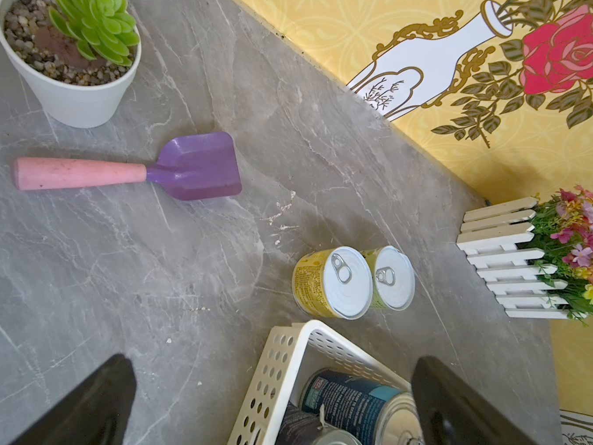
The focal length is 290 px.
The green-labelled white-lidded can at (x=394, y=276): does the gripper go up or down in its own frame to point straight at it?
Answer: down
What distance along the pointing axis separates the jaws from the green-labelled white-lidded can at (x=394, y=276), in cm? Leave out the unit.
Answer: 23.4
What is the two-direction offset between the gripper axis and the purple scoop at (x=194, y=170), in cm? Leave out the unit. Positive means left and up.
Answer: (8.2, -2.7)
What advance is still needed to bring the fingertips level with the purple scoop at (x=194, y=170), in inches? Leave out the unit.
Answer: 9.6
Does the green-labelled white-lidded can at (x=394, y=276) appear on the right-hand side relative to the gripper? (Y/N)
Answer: Y
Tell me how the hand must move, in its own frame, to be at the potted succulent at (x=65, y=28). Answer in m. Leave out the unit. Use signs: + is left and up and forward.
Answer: (0.138, 0.098, 0.167)
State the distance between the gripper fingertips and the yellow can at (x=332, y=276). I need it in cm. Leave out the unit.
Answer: 24.3
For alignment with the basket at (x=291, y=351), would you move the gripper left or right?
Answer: right
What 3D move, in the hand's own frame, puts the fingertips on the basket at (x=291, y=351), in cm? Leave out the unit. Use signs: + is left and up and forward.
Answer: (-2.0, -14.0, 11.7)
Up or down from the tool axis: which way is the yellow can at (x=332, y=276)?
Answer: down
